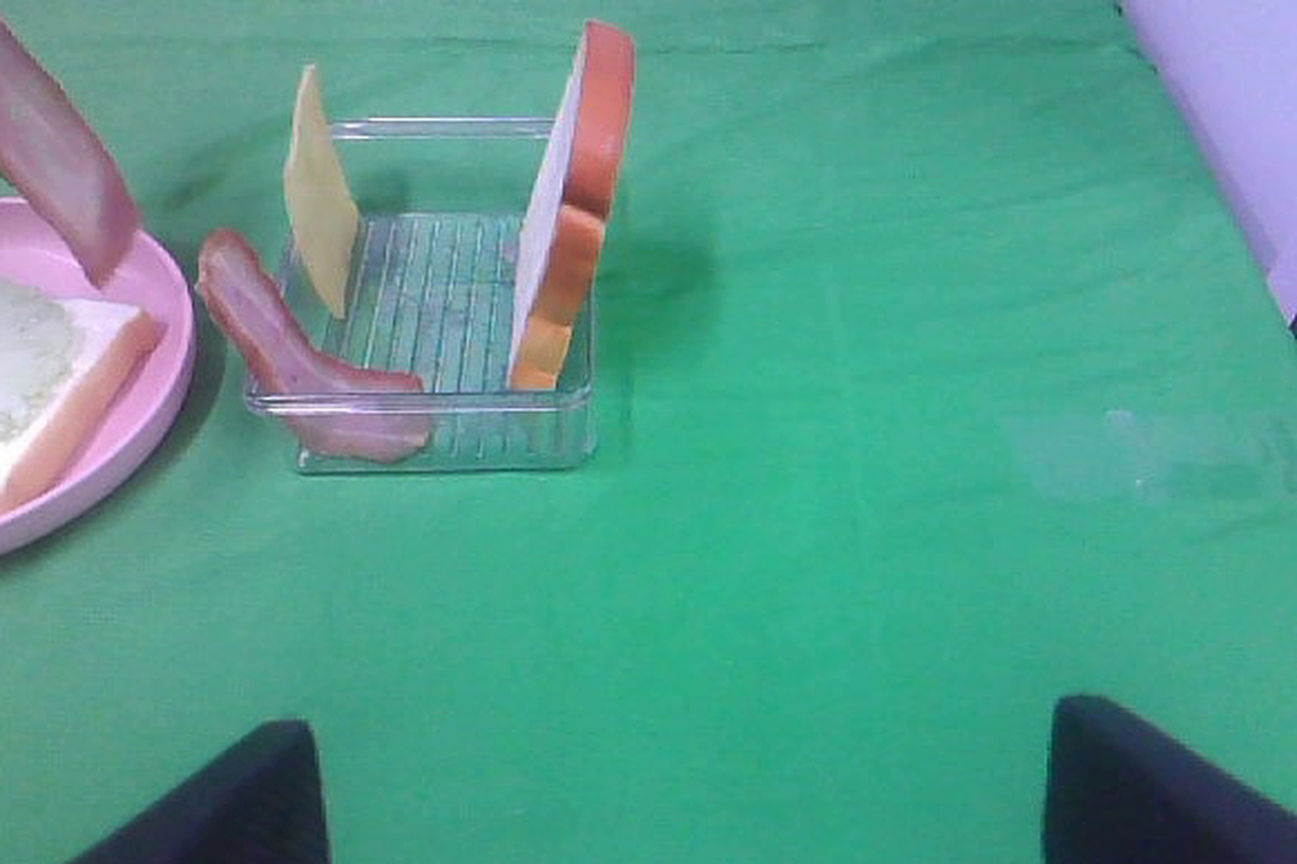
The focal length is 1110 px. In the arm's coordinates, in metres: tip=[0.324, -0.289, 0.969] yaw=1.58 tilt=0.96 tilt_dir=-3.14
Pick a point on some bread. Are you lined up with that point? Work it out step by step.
Bread: at (18, 467)
Going straight down, the gripper lands: below the image
Gap right in the image: about -0.240 m
Gap up in the image: about 0.212 m
Image right, in the arm's axes = (cos(yaw), sin(yaw)) = (cos(1.58), sin(1.58)) = (-0.009, 1.000)
Image up, in the arm's axes = (-sin(yaw), cos(yaw)) = (-1.000, -0.009)
Move = gap right * image right + gap up * image up = -0.240 * (-0.009, 1.000) + 0.212 * (-1.000, -0.009) = (-0.210, -0.242) m
Goal = tip + move = (0.324, -0.289) + (-0.210, -0.242) = (0.114, -0.531) m
Length of the move = sqrt((-0.210)^2 + (-0.242)^2) = 0.320 m
Lined up (within 0.02 m)? 0.320 >= 0.02, so no
